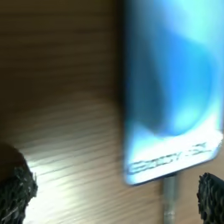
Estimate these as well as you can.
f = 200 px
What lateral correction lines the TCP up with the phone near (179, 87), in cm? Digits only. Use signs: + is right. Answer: 3.6
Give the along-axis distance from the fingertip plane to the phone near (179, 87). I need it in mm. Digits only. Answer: 35
